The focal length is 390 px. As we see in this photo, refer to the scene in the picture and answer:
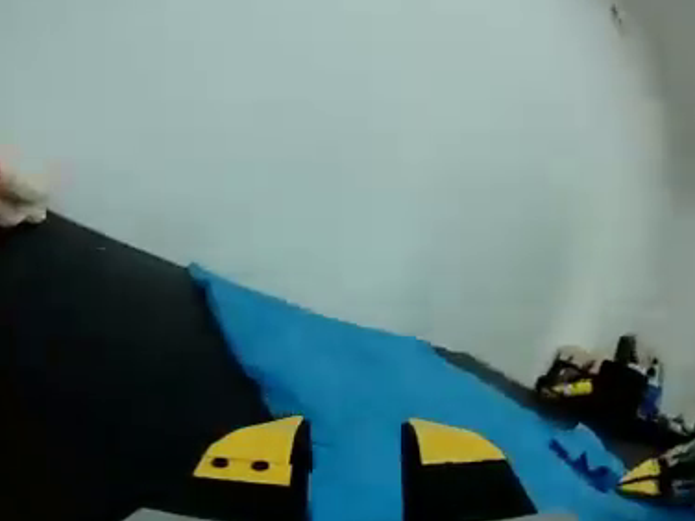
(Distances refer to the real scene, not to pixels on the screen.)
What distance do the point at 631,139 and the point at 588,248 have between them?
0.549 meters

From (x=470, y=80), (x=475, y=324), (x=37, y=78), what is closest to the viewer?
(x=37, y=78)

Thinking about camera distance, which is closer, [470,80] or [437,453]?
[437,453]

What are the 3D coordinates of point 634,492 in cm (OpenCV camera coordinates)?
(32.8, 26.9, 29.6)

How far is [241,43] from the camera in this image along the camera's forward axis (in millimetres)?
525

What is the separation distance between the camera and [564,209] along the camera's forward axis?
994 millimetres

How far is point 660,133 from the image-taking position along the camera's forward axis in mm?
1362

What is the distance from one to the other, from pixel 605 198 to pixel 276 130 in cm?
112.8

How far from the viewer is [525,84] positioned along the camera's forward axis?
838 mm

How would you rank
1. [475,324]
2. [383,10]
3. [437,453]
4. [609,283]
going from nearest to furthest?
[437,453], [383,10], [475,324], [609,283]

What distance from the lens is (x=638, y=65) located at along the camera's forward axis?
3.910ft

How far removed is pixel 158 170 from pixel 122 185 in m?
0.057

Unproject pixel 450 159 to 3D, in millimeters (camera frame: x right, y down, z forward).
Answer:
(209, -204, 760)

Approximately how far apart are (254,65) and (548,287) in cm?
94.7

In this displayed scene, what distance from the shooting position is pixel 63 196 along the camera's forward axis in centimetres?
44.9

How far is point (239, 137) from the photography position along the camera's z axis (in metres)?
0.561

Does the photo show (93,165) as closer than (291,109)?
Yes

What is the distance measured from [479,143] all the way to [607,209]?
0.708 meters

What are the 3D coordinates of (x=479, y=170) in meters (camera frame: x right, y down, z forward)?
(0.288, -0.194, 0.804)

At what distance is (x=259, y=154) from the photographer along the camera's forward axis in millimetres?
582

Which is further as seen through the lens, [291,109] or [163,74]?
[291,109]

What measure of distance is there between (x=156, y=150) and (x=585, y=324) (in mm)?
1370

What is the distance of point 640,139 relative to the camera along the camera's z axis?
1.234 metres
